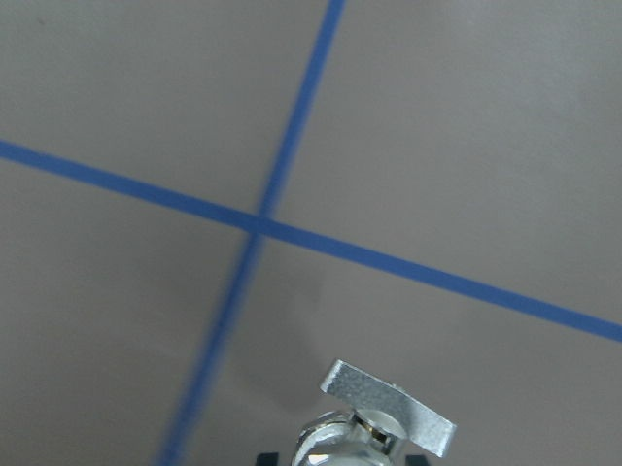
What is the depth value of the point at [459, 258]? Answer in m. approx. 0.266 m
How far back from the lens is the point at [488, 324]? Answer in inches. approx. 10.3 in
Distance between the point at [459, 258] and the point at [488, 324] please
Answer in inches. approx. 1.6 in
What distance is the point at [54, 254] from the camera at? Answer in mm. approx. 255 mm
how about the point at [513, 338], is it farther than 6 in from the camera yes
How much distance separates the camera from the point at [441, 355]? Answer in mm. approx. 259 mm
